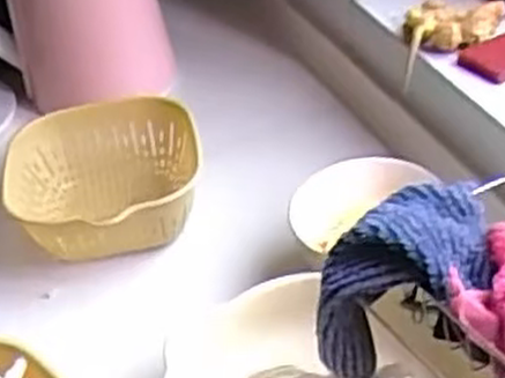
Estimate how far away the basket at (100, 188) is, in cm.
83.7
